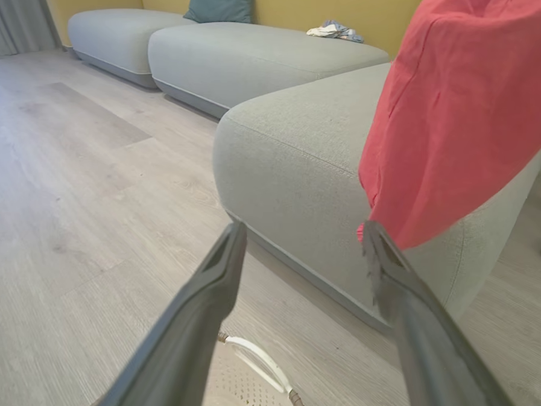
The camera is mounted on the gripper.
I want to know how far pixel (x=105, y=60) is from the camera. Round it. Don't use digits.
Two hundred centimetres

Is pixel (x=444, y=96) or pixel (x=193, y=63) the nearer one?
Pixel (x=444, y=96)

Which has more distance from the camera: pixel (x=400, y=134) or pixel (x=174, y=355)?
Pixel (x=400, y=134)

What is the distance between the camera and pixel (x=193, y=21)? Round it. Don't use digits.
One hundred eighty centimetres

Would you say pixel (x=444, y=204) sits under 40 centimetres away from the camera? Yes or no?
Yes

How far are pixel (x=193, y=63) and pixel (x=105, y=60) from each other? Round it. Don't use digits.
Ninety-nine centimetres

